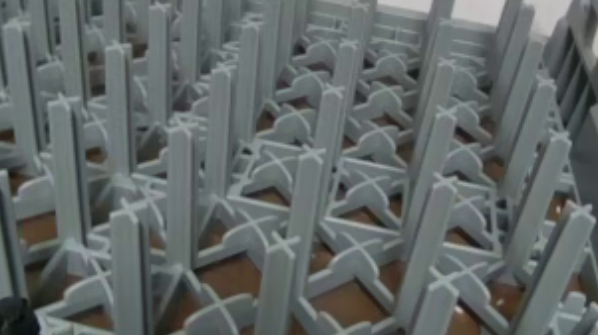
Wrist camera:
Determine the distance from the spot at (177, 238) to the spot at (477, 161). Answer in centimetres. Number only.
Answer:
19.0
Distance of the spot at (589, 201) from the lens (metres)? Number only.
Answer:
0.364
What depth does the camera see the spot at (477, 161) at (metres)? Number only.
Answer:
0.389
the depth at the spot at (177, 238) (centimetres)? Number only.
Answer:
29.7
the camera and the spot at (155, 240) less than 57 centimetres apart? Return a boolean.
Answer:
true
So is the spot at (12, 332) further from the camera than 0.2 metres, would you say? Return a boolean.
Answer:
false
